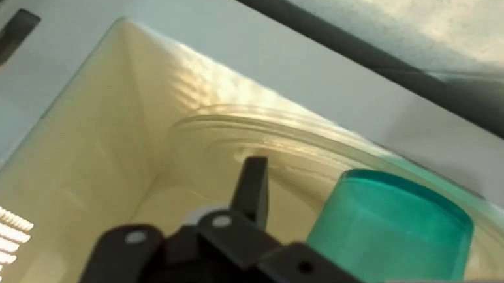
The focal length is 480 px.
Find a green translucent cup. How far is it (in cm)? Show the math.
Location: (392, 230)
Endpoints: (327, 201), (464, 269)
Size in pixels = √((464 - 327)² + (269 - 201)²) = 153 px
Real size ≈ 6.4 cm
Distance from the camera = focal length × real size / size in pixels = 480 × 6.4 / 153 = 20.1 cm
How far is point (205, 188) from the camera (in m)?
0.386
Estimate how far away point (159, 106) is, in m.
0.272
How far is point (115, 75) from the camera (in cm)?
22.1
